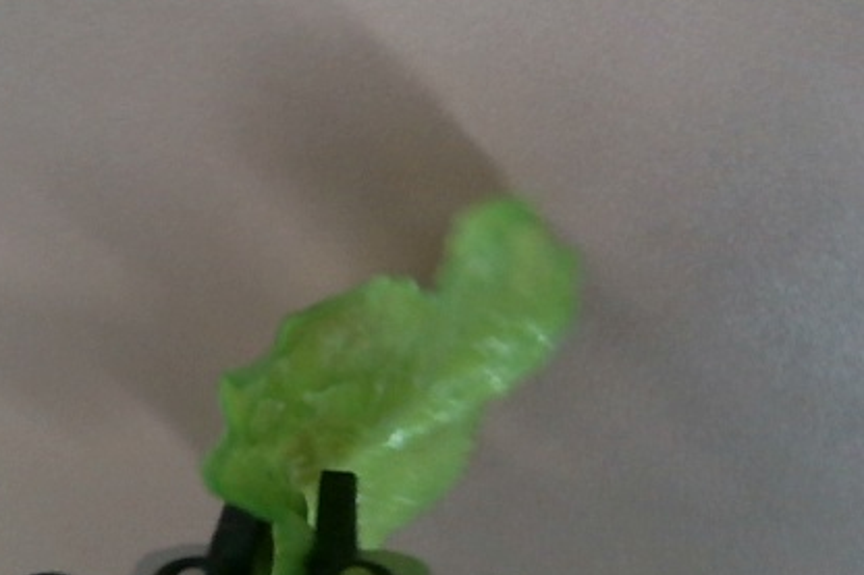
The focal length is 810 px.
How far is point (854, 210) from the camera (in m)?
0.18
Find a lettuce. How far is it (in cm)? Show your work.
Pixel: (374, 385)
Endpoints: (260, 361), (431, 503)
Apparent size = √((431 − 260)² + (503 − 361)²) = 222 px
True size ≈ 4.9 cm
Distance = focal length × true size / apparent size = 810 × 4.9 / 222 = 17.9 cm
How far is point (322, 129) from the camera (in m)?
0.19
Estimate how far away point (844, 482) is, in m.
0.20
